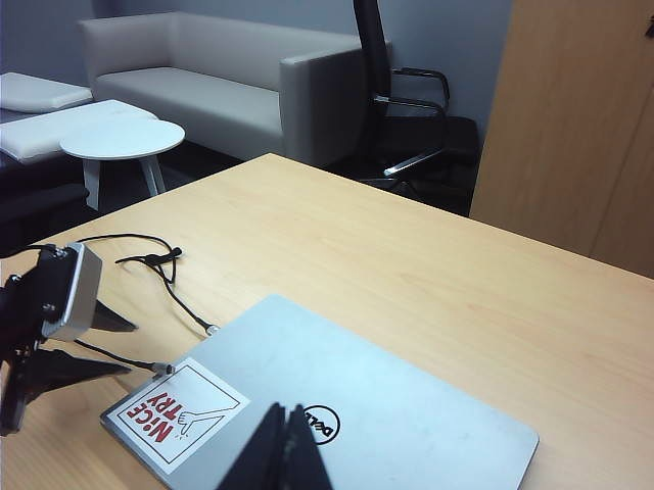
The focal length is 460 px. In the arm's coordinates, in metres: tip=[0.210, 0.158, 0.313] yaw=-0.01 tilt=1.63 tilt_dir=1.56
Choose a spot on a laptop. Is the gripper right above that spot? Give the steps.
Laptop: at (391, 428)
Where the gripper would land: below the image
Offset right in the image ≈ 0.074 m
Offset up in the image ≈ 0.220 m
Image right, in the arm's axes = (cos(yaw), sin(yaw)) = (cos(-0.01), sin(-0.01)) = (1.000, -0.010)
Image up, in the arm's axes = (-sin(yaw), cos(yaw)) = (0.010, 1.000)
Move = offset right · image right + offset up · image up = 0.074 · (1.000, -0.010) + 0.220 · (0.010, 1.000) = (0.076, 0.219) m
New position = tip + move = (0.210, 0.158) + (0.076, 0.219) = (0.286, 0.377) m
Distance to move = √(0.076² + 0.219²) = 0.232 m
Lined up (within 0.02 m)? 0.232 ≥ 0.02, so no
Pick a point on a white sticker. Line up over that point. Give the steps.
White sticker: at (180, 410)
Where the gripper would land: below the image
Offset right in the image ≈ -0.117 m
Offset up in the image ≈ 0.232 m
Image right, in the arm's axes = (cos(yaw), sin(yaw)) = (cos(-0.01), sin(-0.01)) = (1.000, -0.010)
Image up, in the arm's axes = (-sin(yaw), cos(yaw)) = (0.010, 1.000)
Move = offset right · image right + offset up · image up = -0.117 · (1.000, -0.010) + 0.232 · (0.010, 1.000) = (-0.115, 0.233) m
New position = tip + move = (0.210, 0.158) + (-0.115, 0.233) = (0.095, 0.391) m
Distance to move = √((-0.115)² + 0.233²) = 0.260 m
Already lined up (within 0.02 m)? 0.260 ≥ 0.02, so no
